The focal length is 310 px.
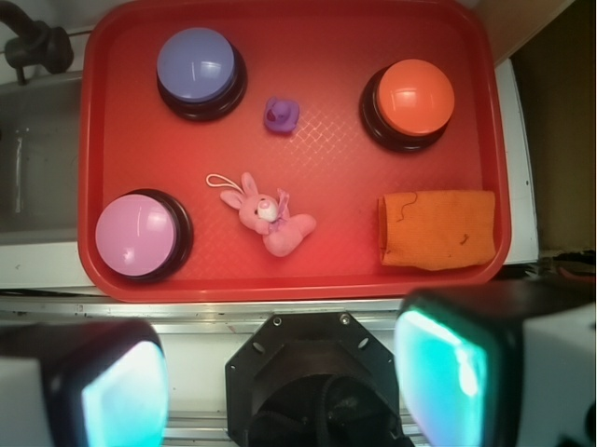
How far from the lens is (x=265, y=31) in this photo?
30.5cm

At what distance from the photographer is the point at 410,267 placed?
29.1cm

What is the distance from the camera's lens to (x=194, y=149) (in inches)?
11.60

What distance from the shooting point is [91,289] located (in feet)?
0.938

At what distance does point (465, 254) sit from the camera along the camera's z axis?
0.888 ft

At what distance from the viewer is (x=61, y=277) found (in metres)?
0.286

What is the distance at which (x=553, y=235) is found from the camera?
29.4 centimetres

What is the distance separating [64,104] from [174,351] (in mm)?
272

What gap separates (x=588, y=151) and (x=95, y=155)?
461mm

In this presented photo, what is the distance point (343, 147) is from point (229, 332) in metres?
0.207

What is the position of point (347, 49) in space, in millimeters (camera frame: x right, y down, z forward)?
(65, -182, 306)

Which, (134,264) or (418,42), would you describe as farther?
(418,42)

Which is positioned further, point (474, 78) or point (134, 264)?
point (474, 78)

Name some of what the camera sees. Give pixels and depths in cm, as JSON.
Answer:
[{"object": "bunny", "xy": [270, 215], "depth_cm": 26.1}]

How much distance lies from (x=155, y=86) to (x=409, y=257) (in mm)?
292

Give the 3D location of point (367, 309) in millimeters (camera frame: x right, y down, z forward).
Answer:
(78, 76, 283)

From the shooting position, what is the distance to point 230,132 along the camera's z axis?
297 mm
